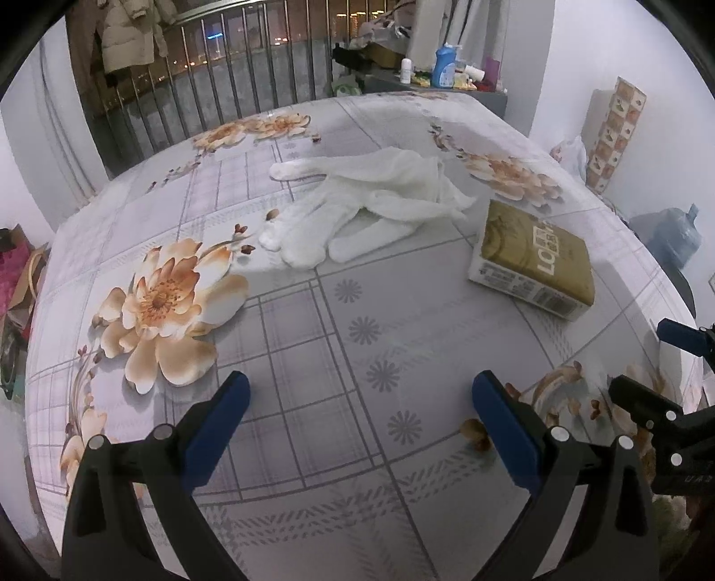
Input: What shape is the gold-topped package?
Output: It's a rectangular block with flat sides.
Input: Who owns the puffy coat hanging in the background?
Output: The photo can't tell.
Input: Who is nearer to the camera, point (394, 207) or the point at (534, 259)?
Output: point at (534, 259)
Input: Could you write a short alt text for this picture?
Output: A robot gripper reaches over a flower-patterned tablecloth holding white gloves and a small gold-and-white box.
